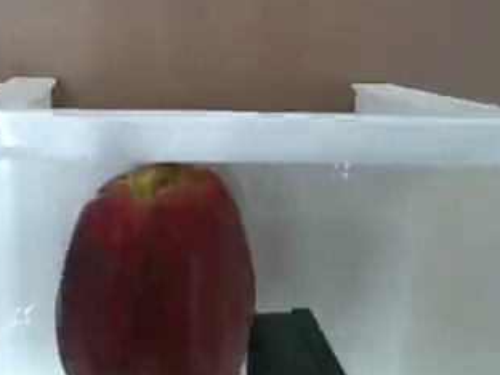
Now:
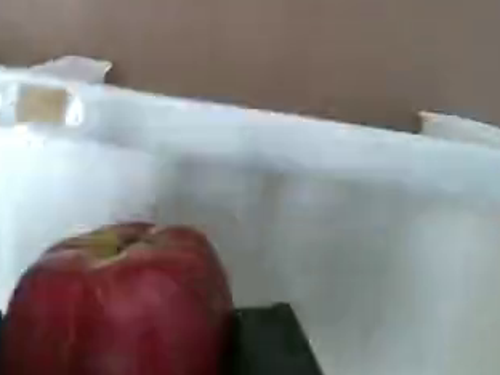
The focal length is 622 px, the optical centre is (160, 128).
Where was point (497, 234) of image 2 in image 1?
[437, 187]
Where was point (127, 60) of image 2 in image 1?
[69, 74]
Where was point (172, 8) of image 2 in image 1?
[103, 20]
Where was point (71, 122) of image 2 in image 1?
out of view
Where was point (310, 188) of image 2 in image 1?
[257, 169]
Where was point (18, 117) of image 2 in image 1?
out of view
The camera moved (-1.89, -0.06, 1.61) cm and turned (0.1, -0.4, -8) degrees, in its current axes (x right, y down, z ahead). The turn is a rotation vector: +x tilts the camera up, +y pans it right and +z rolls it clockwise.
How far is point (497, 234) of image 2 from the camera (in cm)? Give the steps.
Same point in image 1: (437, 187)
Lens distortion: small
Without the rotation = (437, 187) rotated by (-0.1, 0.4, 8) degrees = (431, 227)
Parallax in x = 431 − 497 = -66 px
Pixels from centre = 431 − 160 = 271 px
Depth = (focal length × move right − pixels from centre × move ahead) / parallax = (622 × (-1.89) − 271 × 1.61) / (-66) = (-1175.58 − 436.31) / (-66) = -1611.89 / (-66) = 24.4 cm
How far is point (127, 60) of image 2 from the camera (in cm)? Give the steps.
Same point in image 1: (69, 74)
Lens distortion: small
Without the rotation = (69, 74) rotated by (-0.1, 0.4, 8) degrees = (82, 63)
Parallax in x = 82 − 127 = -45 px
Pixels from centre = 82 − 160 = -78 px
Depth = (focal length × move right − pixels from centre × move ahead) / parallax = (622 × (-1.89) − (-78) × 1.61) / (-45) = (-1175.58 − (-125.58)) / (-45) = -1050 / (-45) = 23.3 cm
